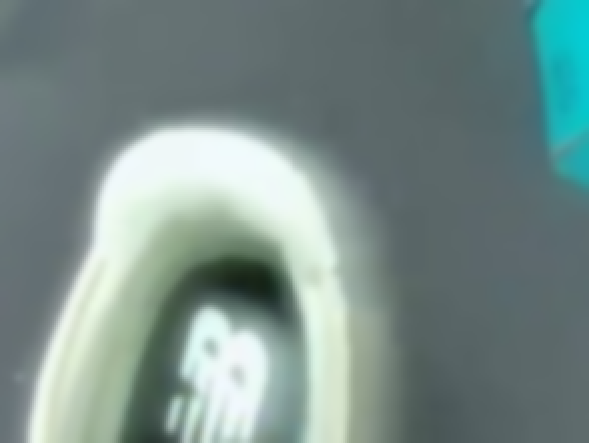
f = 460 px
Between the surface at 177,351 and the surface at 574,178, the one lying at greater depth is the surface at 574,178.
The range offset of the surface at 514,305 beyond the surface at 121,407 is 0.07 m.
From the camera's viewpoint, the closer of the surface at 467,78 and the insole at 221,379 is the insole at 221,379.
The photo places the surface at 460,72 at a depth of 0.25 m.
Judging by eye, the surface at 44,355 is 0.17 m from the camera.
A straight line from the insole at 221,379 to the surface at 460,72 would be 0.21 m long.
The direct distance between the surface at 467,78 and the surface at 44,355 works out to 0.26 m.
